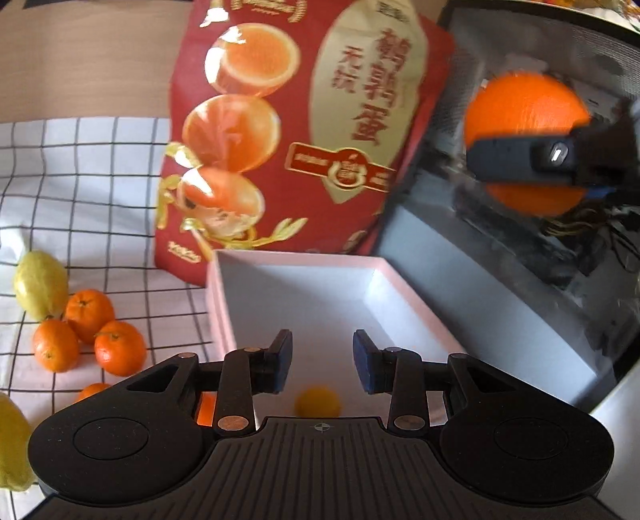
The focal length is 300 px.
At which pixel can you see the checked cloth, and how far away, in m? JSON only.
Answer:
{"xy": [80, 192], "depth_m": 0.252}

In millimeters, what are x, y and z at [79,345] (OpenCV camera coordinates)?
(-190, 65, 171)

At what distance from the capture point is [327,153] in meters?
0.26

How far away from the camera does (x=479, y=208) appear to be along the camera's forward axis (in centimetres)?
33.1

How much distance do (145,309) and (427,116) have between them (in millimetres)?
360

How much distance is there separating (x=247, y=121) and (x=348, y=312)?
23.5 centimetres

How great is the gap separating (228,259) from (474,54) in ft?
1.25

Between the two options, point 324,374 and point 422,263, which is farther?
point 422,263

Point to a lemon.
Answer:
(40,284)

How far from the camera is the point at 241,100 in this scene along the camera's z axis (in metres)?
0.22

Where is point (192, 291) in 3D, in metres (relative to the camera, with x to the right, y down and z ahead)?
(-0.137, 0.030, 0.300)

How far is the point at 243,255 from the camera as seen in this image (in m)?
0.27

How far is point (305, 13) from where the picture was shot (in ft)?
0.64

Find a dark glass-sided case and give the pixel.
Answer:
(520, 248)

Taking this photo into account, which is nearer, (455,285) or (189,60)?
(189,60)

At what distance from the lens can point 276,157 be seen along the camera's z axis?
250 mm

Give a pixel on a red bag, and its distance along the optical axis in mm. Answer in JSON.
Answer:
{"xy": [296, 132], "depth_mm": 244}

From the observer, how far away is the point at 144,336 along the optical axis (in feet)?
0.75

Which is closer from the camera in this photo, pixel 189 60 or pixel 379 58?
pixel 189 60

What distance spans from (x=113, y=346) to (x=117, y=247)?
14.1 cm

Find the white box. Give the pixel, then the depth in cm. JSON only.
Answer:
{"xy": [420, 316], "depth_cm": 29.4}

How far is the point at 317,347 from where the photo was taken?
287 mm
